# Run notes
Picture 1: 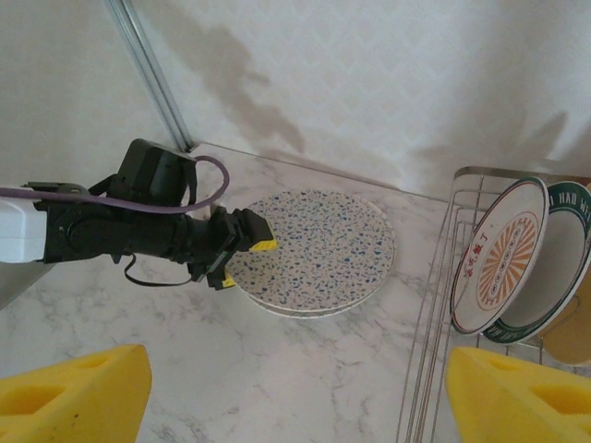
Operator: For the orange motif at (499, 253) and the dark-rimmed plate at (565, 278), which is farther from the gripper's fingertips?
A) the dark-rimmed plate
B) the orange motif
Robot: B
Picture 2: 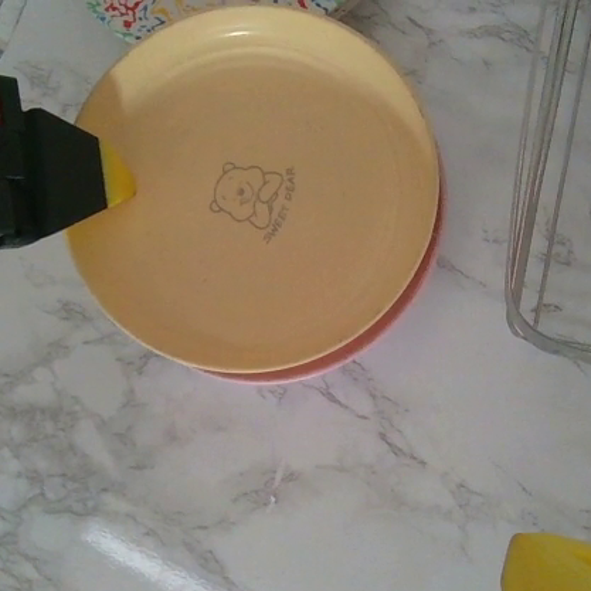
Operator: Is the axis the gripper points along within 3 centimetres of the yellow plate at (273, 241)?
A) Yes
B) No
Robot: A
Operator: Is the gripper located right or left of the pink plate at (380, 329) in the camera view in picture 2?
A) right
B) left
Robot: B
